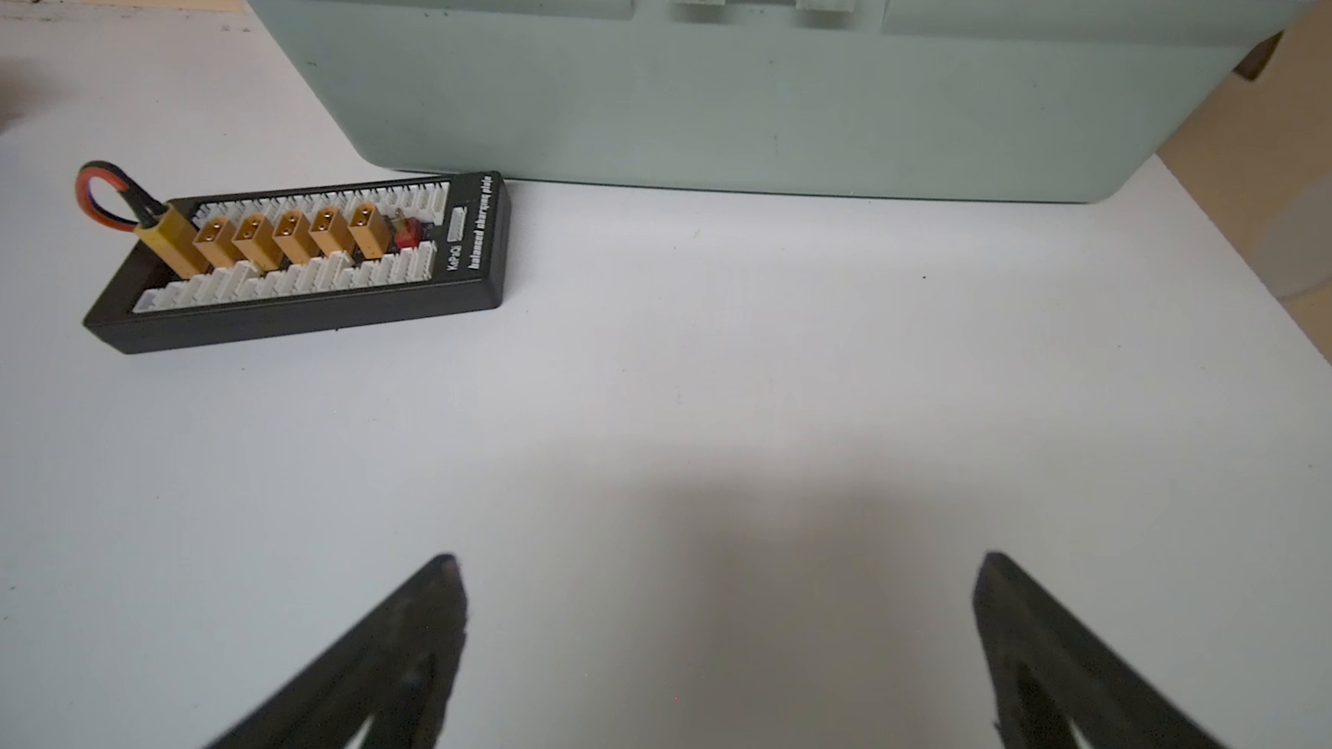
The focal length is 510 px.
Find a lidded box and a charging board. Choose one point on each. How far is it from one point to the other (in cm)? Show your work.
Lidded box: pixel (763, 84), depth: about 20.3 cm
Charging board: pixel (312, 267), depth: about 20.6 cm
Gap in the image plane: about 19.3 cm
Depth gap = 20.6 - 20.3 = 0.3 cm
Distance = sqrt(gap in the image plane^2 + depth gap^2) = sqrt(19.3^2 + 0.3^2) = 19.3 cm
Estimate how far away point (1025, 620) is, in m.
0.082
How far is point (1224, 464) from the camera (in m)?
0.192
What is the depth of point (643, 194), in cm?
25.7
